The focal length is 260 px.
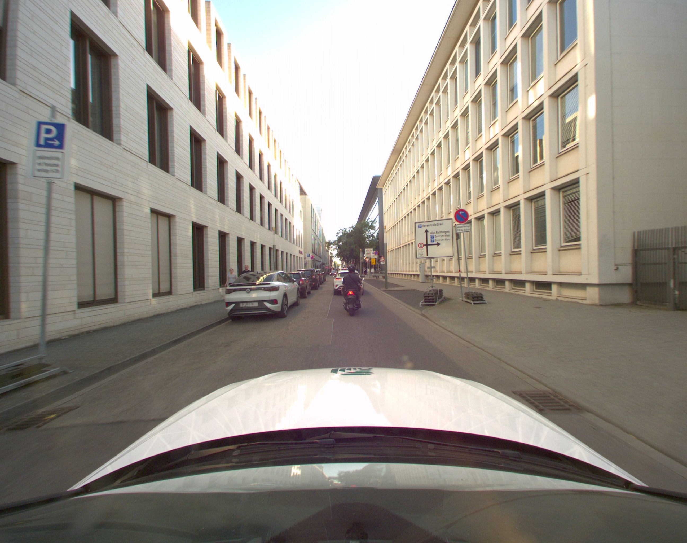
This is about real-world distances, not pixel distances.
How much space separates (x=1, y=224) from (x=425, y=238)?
1185 centimetres

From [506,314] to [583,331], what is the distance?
2026 millimetres

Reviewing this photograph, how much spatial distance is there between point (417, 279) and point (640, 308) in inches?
732

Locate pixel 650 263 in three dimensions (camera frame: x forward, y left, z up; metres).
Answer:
(7.33, -8.61, 0.19)

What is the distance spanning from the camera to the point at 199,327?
23.4 feet

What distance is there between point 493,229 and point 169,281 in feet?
48.1

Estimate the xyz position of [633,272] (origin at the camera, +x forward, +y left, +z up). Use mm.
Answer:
(7376, -8171, -64)

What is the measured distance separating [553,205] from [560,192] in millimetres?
483

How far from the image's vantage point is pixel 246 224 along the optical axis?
17.6 metres

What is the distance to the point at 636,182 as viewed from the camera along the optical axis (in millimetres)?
7524

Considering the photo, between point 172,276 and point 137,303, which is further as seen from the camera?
point 172,276

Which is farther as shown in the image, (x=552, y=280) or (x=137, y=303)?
(x=552, y=280)

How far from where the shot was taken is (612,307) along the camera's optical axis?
7.25 meters

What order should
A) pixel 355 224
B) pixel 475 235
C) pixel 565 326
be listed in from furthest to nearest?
pixel 355 224
pixel 475 235
pixel 565 326

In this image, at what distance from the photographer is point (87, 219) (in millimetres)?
6728

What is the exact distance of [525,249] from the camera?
34.0ft

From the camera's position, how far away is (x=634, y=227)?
24.7 feet

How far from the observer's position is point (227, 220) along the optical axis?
14.5m

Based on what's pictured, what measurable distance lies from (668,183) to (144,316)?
16.5m

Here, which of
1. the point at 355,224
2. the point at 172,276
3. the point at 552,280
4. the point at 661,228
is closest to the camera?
the point at 661,228

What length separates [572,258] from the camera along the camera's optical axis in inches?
335

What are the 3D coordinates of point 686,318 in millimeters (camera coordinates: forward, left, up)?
(5610, -7377, -1039)
